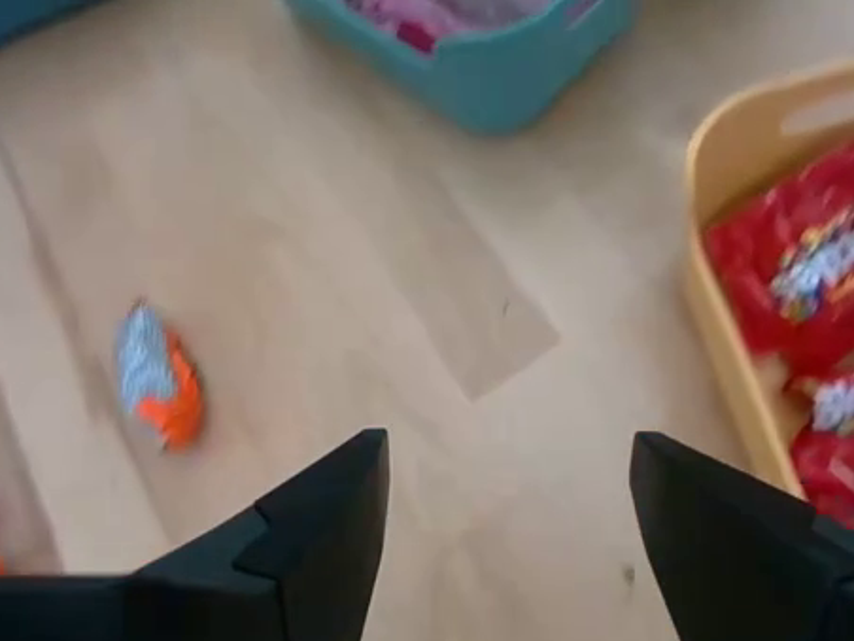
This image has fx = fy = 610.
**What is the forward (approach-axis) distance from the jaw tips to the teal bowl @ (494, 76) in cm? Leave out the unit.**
18.3

